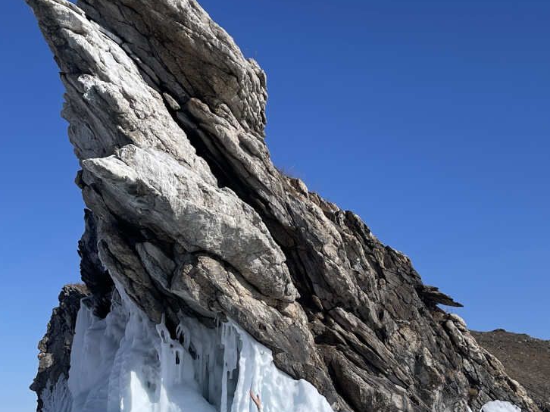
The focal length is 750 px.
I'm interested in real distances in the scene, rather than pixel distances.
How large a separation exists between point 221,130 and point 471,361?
54.5ft

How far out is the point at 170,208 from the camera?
1334cm

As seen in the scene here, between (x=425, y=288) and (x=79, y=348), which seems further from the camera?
(x=425, y=288)

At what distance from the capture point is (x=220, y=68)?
55.9ft

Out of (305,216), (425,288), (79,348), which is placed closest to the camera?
(305,216)

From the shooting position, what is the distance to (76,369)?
20.3 meters

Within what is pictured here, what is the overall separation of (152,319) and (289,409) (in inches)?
142

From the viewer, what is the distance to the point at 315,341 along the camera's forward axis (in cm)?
1535

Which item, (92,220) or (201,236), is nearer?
(201,236)

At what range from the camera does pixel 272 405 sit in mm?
13678

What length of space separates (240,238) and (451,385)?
519 inches

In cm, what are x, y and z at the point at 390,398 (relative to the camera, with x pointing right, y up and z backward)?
(234, -391, -1496)

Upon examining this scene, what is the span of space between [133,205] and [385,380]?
637cm

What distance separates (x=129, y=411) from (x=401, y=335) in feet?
24.9

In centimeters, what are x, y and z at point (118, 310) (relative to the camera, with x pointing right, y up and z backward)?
(-398, -267, -1871)

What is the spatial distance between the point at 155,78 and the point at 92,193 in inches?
139

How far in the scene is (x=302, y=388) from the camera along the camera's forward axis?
45.6 ft

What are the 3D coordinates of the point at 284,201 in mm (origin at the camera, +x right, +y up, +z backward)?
(189, 67, -15983)

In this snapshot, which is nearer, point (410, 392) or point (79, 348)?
point (410, 392)

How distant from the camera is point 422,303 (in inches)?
919

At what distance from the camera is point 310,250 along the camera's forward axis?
16056 mm

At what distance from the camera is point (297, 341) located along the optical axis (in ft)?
46.8

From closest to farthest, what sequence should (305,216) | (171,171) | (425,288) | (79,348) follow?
(171,171) → (305,216) → (79,348) → (425,288)
